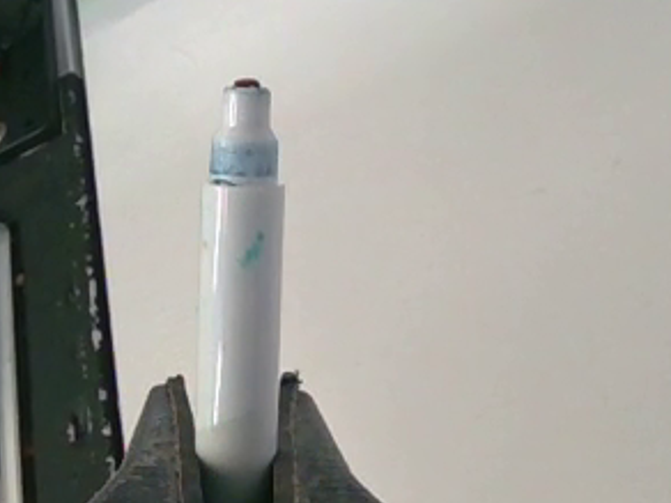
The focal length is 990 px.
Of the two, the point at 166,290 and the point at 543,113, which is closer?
the point at 543,113

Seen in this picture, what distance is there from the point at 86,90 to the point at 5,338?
151 mm

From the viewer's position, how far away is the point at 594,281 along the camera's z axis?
37.4 centimetres

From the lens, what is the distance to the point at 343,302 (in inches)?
16.19

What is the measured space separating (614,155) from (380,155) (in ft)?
0.325

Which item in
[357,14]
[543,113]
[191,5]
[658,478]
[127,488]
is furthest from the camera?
[191,5]

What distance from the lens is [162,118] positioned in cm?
50.8

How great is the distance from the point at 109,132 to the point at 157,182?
0.052 m

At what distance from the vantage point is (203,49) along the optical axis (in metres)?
0.519

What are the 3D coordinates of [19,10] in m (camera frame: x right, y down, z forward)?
(-0.182, -0.138, 0.562)

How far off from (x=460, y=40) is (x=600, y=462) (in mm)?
204

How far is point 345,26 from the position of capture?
488 millimetres

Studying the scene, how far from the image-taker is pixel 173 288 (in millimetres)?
450

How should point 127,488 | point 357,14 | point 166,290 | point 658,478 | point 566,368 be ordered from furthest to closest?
point 357,14 → point 166,290 → point 566,368 → point 658,478 → point 127,488

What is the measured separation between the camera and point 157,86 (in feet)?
1.707

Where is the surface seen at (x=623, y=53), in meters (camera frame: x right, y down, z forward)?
(0.116, -0.080, 0.418)

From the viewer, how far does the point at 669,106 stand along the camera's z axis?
0.398m

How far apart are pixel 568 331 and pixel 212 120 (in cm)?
21.3

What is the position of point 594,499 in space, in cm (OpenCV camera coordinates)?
(8.6, 8.3, 33.6)

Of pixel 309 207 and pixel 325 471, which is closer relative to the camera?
pixel 325 471

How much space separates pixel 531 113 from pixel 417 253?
0.076 metres

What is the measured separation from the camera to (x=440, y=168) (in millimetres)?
425

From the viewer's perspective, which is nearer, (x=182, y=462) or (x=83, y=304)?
(x=182, y=462)
